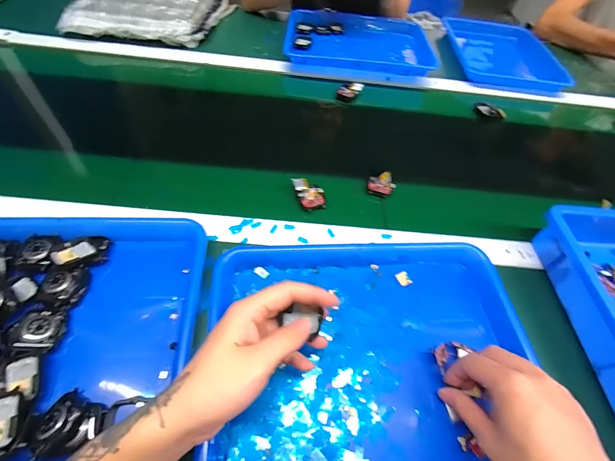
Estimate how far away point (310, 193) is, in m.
0.436
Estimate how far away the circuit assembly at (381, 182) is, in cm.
46.8
